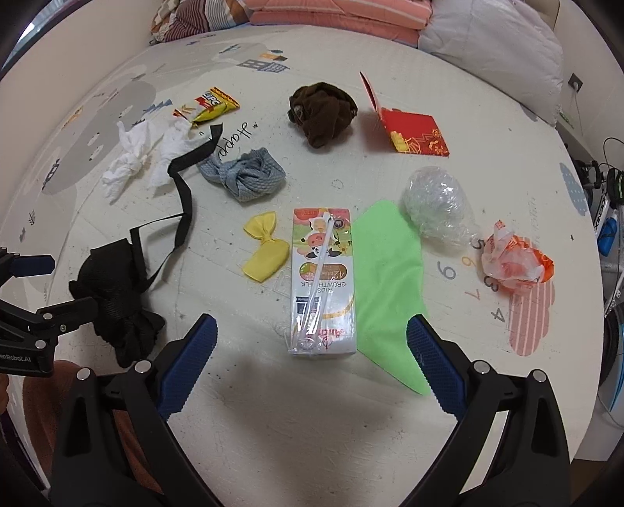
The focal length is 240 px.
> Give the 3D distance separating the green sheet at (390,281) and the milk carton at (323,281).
approximately 7.2 cm
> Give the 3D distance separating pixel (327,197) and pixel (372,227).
approximately 5.8 cm
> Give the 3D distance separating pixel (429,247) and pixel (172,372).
approximately 24.3 cm
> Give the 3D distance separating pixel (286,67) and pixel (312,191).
approximately 30.2 cm
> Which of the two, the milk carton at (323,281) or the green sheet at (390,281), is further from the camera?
the green sheet
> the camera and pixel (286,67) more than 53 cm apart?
no
